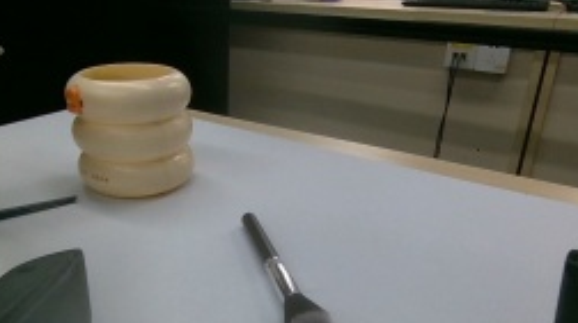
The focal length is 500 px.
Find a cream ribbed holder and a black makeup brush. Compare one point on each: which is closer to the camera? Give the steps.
Cream ribbed holder: pixel (127, 99), depth ≈ 38.5 cm
Black makeup brush: pixel (306, 317), depth ≈ 26.0 cm
Comparison: 26.0 < 38.5
Closer: black makeup brush
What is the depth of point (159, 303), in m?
0.299
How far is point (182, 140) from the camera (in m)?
0.432
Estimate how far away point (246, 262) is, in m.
0.342
